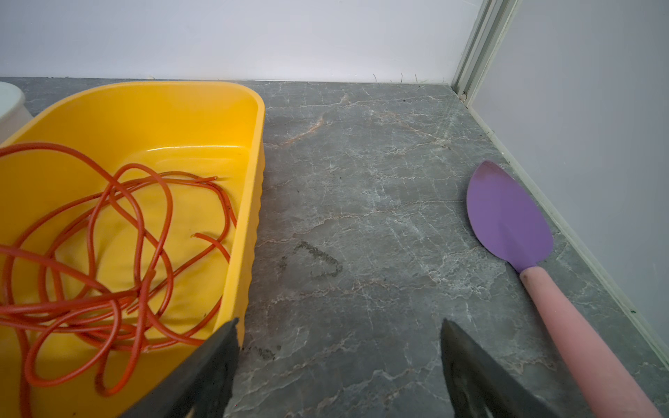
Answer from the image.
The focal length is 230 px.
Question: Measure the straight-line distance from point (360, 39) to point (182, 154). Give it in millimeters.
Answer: 309

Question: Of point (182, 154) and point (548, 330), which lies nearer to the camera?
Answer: point (548, 330)

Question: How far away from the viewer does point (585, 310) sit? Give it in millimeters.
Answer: 174

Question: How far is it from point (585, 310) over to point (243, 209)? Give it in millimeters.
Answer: 252

